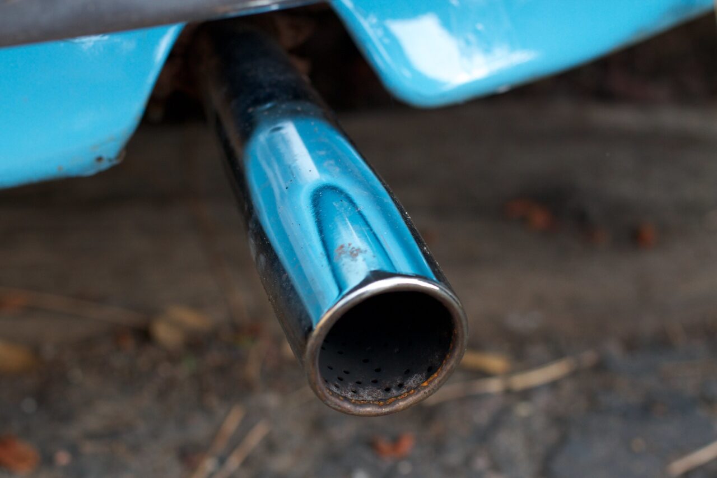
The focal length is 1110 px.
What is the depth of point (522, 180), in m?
0.794
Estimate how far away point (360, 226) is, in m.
0.336
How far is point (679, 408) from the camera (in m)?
0.635
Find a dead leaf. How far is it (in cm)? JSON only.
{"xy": [178, 326], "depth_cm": 66.9}
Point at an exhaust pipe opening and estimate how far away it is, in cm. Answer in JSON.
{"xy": [386, 347], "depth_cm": 37.1}
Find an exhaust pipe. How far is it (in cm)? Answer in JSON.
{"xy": [327, 236], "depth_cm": 33.6}
